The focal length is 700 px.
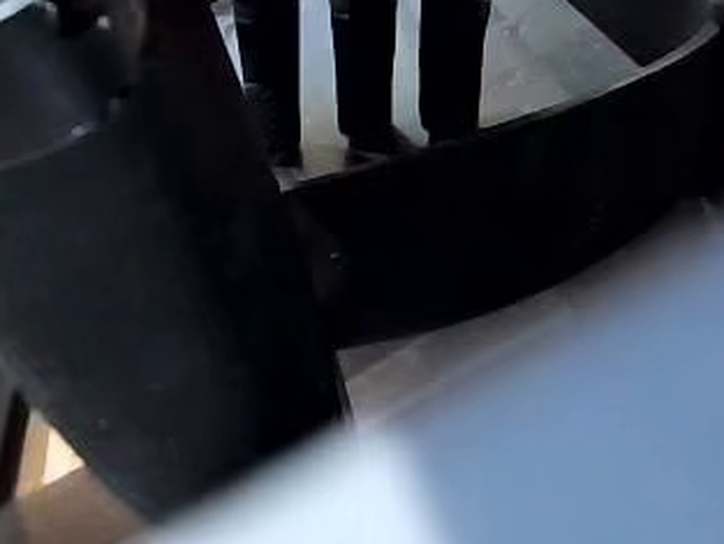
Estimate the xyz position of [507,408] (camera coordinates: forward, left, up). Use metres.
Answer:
(0.126, -0.025, -0.023)

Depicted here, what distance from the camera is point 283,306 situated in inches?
3.55

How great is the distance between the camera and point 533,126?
11.4 centimetres

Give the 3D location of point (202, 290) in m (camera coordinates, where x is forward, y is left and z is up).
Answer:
(0.074, 0.017, -0.002)

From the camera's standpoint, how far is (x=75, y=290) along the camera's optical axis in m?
0.066

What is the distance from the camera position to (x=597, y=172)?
12.3 centimetres

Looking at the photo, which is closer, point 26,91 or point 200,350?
point 26,91

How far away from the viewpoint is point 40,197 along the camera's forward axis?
0.060 meters

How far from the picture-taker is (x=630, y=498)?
0.318 feet

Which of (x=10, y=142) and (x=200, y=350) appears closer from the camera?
(x=10, y=142)

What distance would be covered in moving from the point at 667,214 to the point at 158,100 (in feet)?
0.384

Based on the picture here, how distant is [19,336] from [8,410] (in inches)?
4.96

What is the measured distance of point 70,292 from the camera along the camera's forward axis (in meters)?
0.066

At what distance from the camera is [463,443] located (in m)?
0.119

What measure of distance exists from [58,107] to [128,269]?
0.017 metres

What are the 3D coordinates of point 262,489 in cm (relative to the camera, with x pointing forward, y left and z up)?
(10.3, 1.5, -3.1)

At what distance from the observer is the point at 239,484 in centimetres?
9.7

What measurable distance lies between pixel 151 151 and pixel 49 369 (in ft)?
0.086

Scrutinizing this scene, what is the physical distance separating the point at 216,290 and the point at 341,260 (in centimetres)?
4.6

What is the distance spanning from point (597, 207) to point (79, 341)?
0.094 m
